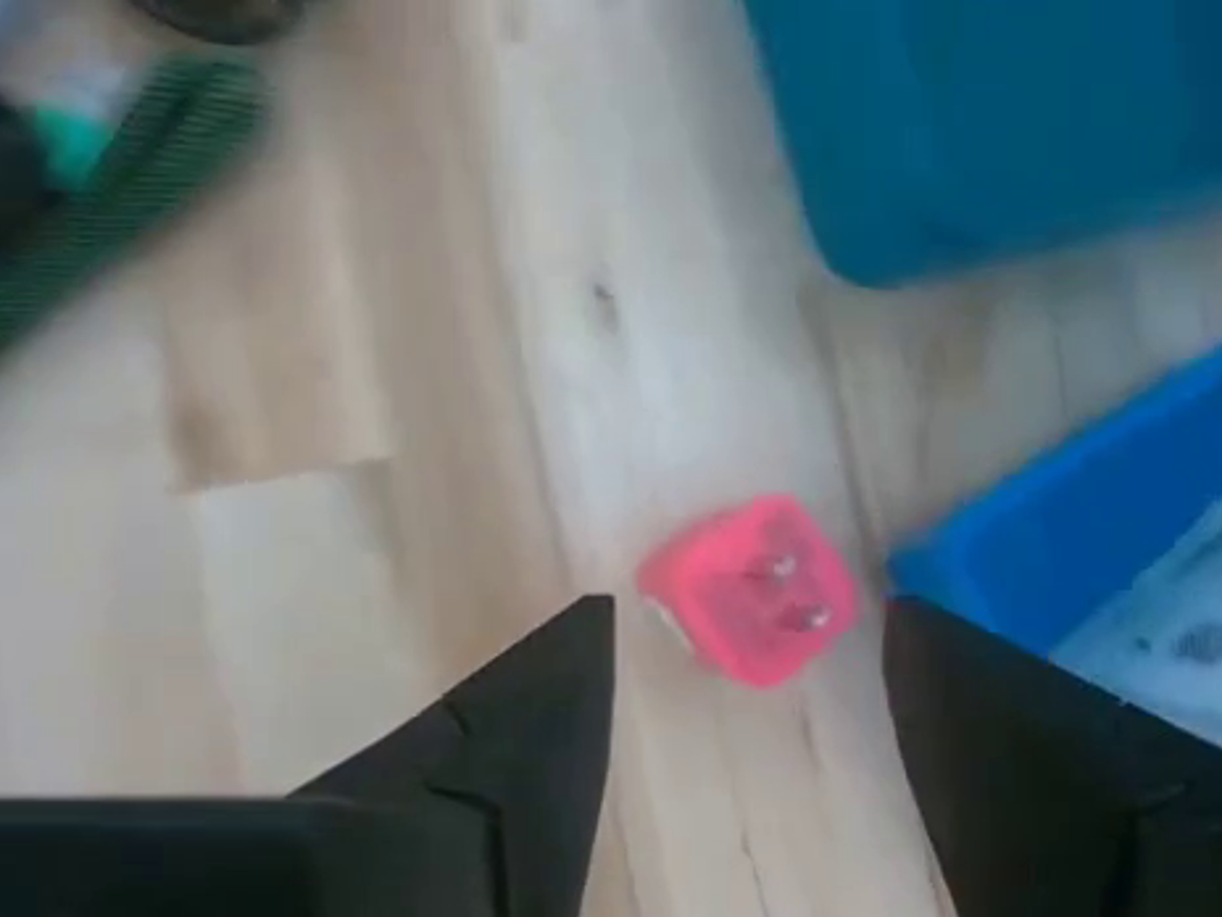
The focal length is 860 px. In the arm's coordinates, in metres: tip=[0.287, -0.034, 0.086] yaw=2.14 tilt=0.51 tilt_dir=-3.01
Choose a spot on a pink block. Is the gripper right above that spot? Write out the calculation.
Pink block: at (746, 591)
Going straight down, the gripper lands at: (616, 597)
Gap right in the image ≈ 0.021 m
Gap up in the image ≈ 0.003 m
Image right, in the arm's axes = (cos(yaw), sin(yaw)) = (cos(2.14), sin(2.14)) = (-0.539, 0.842)
Image up, in the arm's axes = (-sin(yaw), cos(yaw)) = (-0.842, -0.539)
Move = gap right × image right + gap up × image up = 0.021 × (-0.539, 0.842) + 0.003 × (-0.842, -0.539) = (-0.014, 0.016) m
New position = tip + move = (0.287, -0.034) + (-0.014, 0.016) = (0.273, -0.018) m
Length of the move = √((-0.014)² + 0.016²) = 0.021 m
Lined up (within 0.02 m)? 0.021 ≥ 0.02, so no
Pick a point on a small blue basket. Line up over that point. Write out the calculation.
Small blue basket: at (1144, 501)
Going straight down, the gripper lands at: (616, 597)
Gap right in the image ≈ 0.153 m
Gap up in the image ≈ 0.027 m
Image right, in the arm's axes = (cos(yaw), sin(yaw)) = (cos(2.14), sin(2.14)) = (-0.539, 0.842)
Image up, in the arm's axes = (-sin(yaw), cos(yaw)) = (-0.842, -0.539)
Move = gap right × image right + gap up × image up = 0.153 × (-0.539, 0.842) + 0.027 × (-0.842, -0.539) = (-0.105, 0.114) m
New position = tip + move = (0.287, -0.034) + (-0.105, 0.114) = (0.182, 0.080) m
Length of the move = √((-0.105)² + 0.114²) = 0.155 m
Lined up to begin with (within 0.02 m)? 0.155 ≥ 0.02, so no
